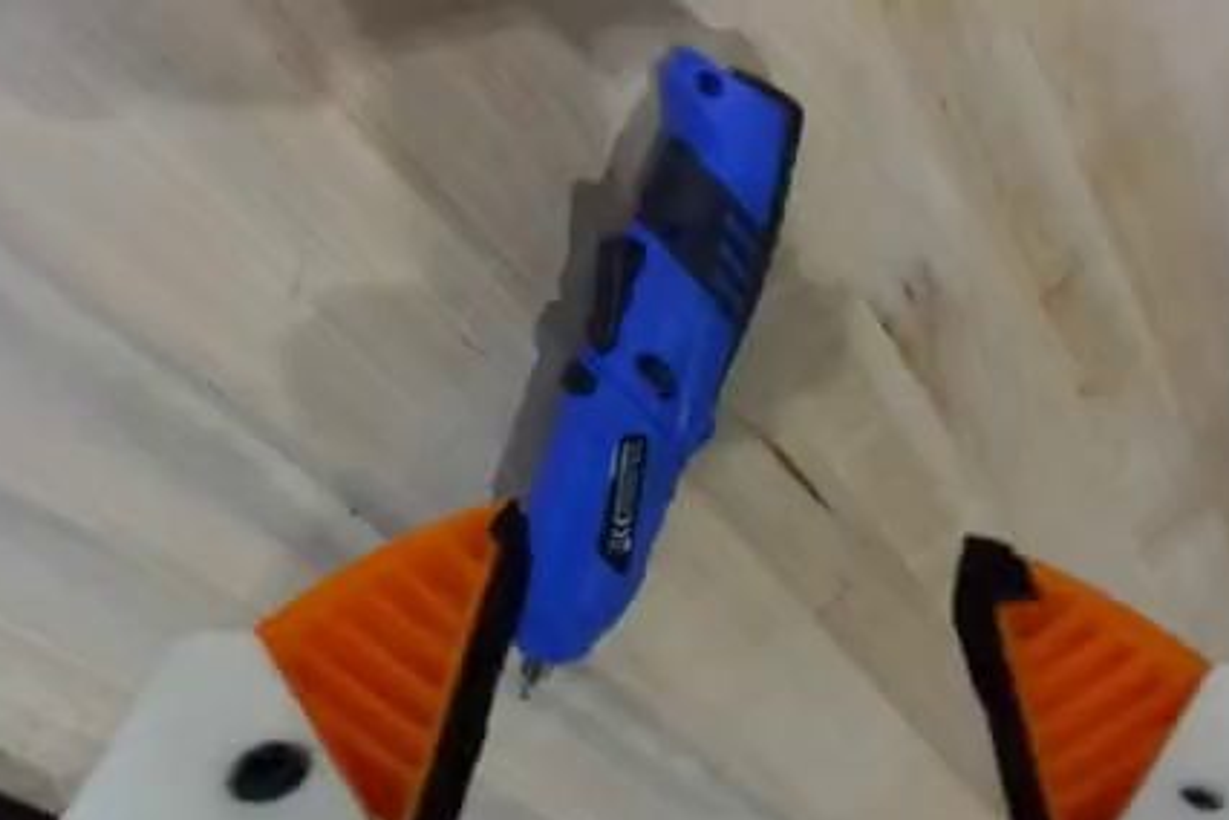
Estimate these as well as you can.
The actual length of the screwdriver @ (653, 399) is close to 199 millimetres.
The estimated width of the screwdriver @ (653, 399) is 46 millimetres.
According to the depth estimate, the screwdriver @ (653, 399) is 320 millimetres from the camera.
